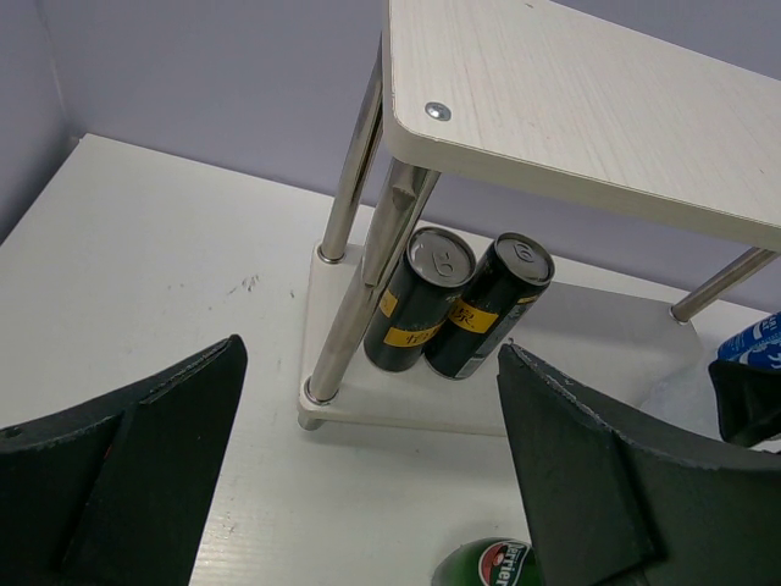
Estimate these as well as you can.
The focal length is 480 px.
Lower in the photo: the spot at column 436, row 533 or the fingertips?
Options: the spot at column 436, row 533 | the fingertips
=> the spot at column 436, row 533
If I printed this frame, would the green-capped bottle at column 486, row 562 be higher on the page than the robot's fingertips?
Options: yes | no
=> no
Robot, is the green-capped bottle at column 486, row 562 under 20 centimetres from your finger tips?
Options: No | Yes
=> No
